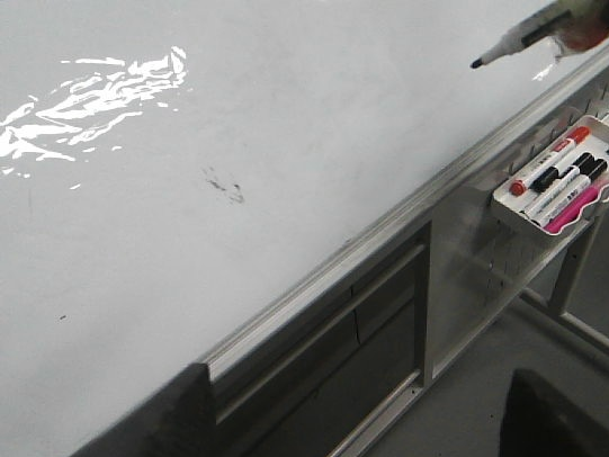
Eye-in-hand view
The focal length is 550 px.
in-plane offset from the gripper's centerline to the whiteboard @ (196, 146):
0.093 meters to the left, 0.013 meters up.
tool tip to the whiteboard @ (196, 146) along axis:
0.229 meters.
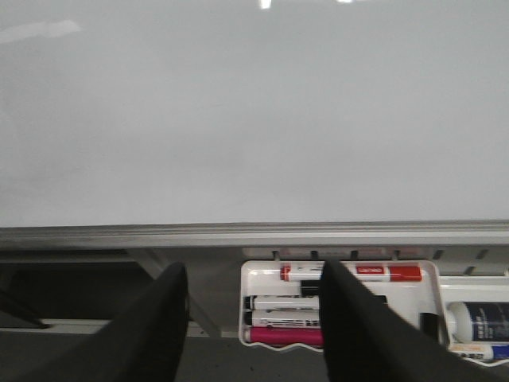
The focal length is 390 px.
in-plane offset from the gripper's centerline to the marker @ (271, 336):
0.016 meters to the right, 0.208 meters down.
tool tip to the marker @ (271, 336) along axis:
0.212 meters.
